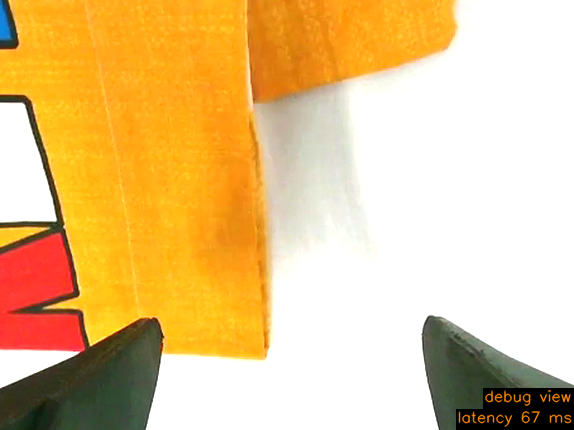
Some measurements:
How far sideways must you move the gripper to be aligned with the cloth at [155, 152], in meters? 0.044 m to the left, roughly.
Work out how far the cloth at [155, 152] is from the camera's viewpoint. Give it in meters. It's about 0.157 m away.
